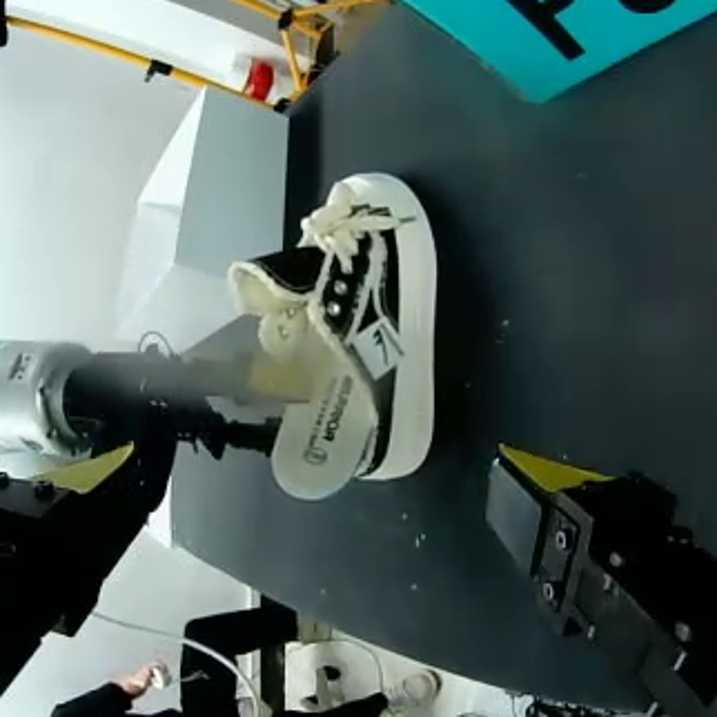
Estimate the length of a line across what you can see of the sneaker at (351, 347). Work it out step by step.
True size: about 19.2 cm
Edge pixels: (320, 211), (381, 478)
Size in pixels = sqrt((381 - 320)^2 + (478 - 211)^2) = 274 px
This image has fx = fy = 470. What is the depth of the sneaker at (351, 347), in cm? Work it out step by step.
Distance from the camera = focal length * true size / size in pixels = 470 * 19.2 / 274 = 32.9 cm
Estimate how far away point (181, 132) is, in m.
0.692
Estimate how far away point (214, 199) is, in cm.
56.8
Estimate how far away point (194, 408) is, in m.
0.324
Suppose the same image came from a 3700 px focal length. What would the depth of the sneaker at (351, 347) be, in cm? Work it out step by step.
Distance from the camera = focal length * true size / size in pixels = 3700 * 19.2 / 274 = 259.3 cm
